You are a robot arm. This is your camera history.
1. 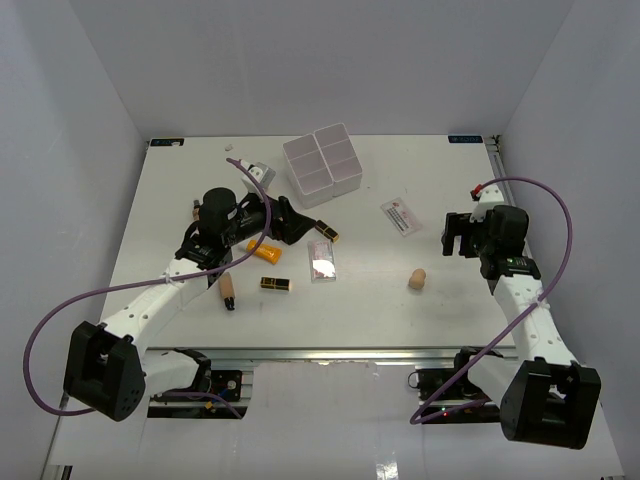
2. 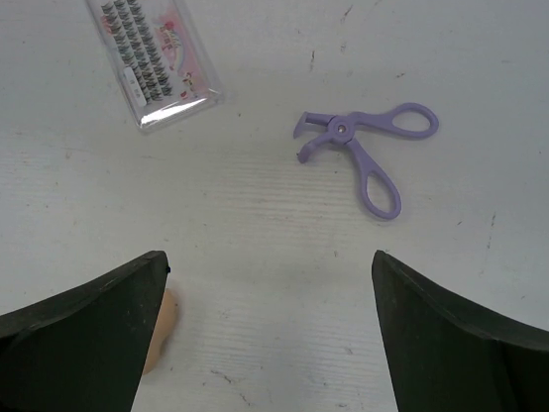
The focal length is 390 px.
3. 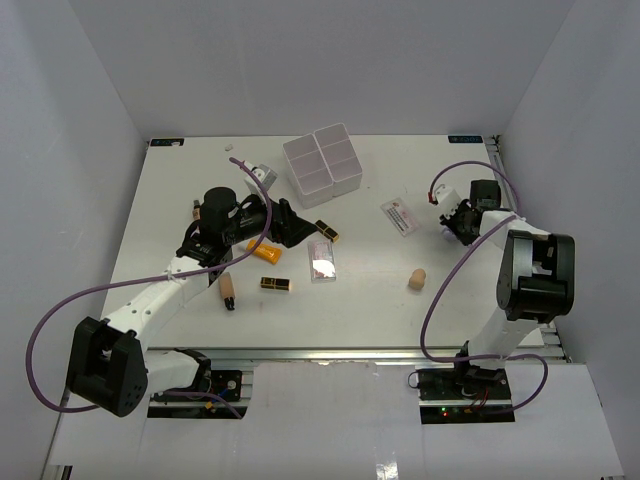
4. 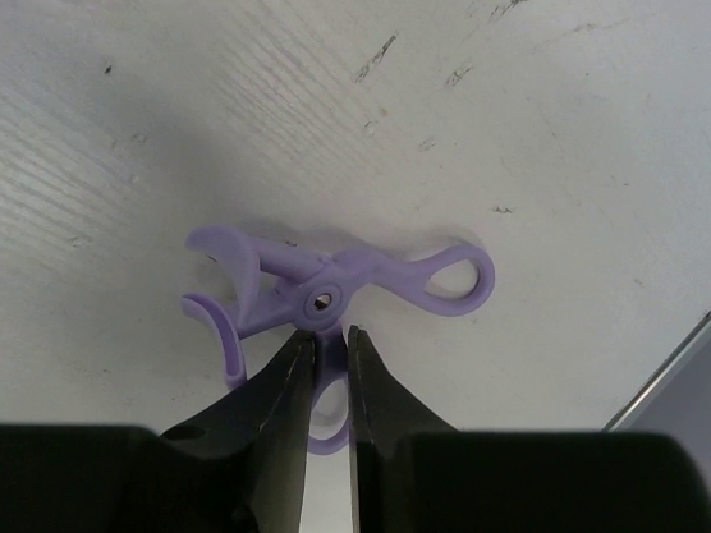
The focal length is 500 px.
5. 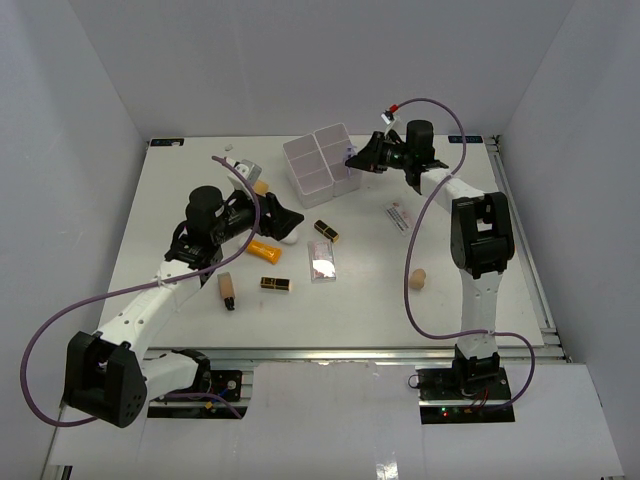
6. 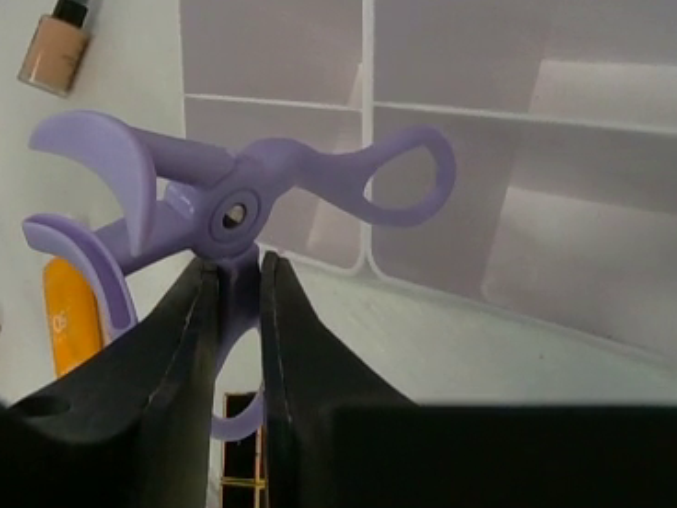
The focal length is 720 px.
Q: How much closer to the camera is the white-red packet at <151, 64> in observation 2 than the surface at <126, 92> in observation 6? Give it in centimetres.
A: 18.6
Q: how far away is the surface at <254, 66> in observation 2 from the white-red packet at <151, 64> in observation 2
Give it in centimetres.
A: 7.5
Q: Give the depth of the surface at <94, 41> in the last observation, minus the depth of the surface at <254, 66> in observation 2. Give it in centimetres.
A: 23.4
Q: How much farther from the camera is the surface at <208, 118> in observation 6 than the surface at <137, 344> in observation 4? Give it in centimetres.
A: 13.6
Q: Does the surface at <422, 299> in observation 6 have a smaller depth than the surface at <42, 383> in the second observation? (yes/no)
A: no
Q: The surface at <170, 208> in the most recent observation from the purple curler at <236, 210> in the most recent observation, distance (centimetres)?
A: 1.4
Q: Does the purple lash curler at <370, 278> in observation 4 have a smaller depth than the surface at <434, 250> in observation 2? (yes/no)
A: yes
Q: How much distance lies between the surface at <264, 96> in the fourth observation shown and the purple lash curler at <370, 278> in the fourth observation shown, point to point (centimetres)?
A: 5.8
